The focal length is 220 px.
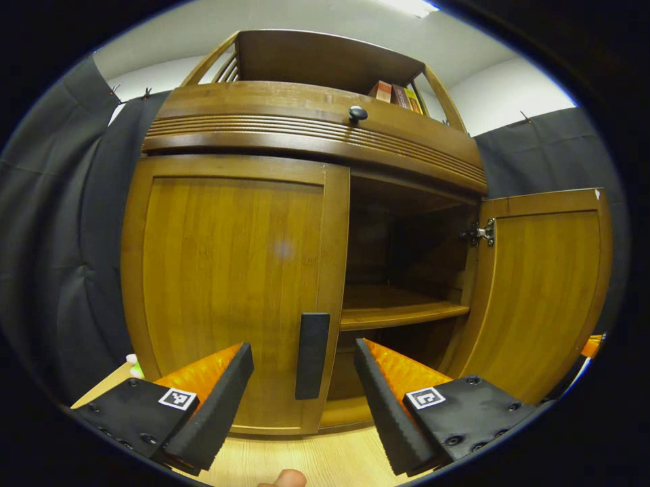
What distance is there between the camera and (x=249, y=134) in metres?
0.220

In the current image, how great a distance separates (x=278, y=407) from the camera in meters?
0.229

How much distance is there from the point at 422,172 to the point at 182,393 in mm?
359

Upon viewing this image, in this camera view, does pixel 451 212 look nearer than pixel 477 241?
No

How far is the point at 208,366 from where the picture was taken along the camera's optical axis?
93 mm

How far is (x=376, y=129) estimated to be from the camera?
26.7 cm

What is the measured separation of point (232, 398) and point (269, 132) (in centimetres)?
29.2

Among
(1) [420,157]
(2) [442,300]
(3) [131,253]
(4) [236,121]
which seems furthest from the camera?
(2) [442,300]

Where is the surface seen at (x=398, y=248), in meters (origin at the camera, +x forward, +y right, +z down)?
(0.619, 0.219, 0.016)

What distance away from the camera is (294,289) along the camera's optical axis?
0.787 feet

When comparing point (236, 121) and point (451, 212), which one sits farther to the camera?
point (451, 212)

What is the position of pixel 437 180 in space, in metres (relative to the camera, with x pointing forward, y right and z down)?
(0.290, 0.176, -0.110)

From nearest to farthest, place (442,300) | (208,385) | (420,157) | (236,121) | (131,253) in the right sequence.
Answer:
(208,385)
(131,253)
(236,121)
(420,157)
(442,300)

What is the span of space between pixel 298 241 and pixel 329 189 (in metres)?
0.078

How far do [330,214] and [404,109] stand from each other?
0.265m

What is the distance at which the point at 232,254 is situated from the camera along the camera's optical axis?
22.1cm

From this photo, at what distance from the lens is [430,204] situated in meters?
0.402

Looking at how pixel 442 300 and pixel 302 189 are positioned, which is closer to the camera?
pixel 302 189

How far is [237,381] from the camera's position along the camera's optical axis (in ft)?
0.323

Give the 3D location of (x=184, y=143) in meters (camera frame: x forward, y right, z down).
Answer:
(0.196, -0.166, -0.142)

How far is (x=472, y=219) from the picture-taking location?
1.127ft

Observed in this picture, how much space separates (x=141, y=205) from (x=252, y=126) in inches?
6.94

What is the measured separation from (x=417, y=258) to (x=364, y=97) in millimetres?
432
